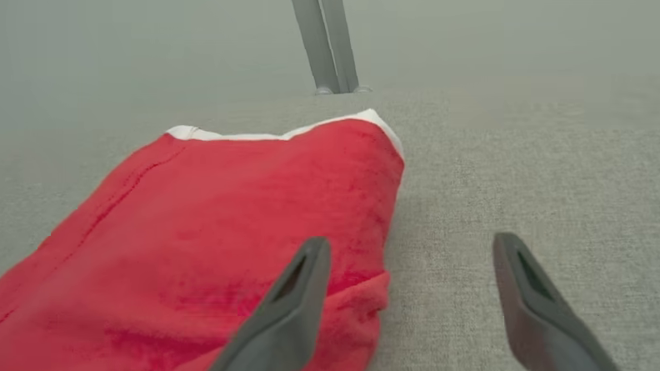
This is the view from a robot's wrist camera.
(1) From the camera's point of view, which is nearer: pixel column 365, row 2 or pixel column 607, row 174?
a: pixel column 607, row 174
b: pixel column 365, row 2
Solution: a
(2) Pixel column 157, row 93 or pixel column 161, row 173, which one's closer?
a: pixel column 157, row 93
b: pixel column 161, row 173
Solution: b
(3) Seen from the camera, which is farther off, pixel column 535, row 310 or pixel column 42, row 362?
a: pixel column 42, row 362
b: pixel column 535, row 310
Solution: a
(4) What's the z-distance of pixel column 43, row 258 from the camera?
a: 0.196 m
b: 0.423 m
Solution: a
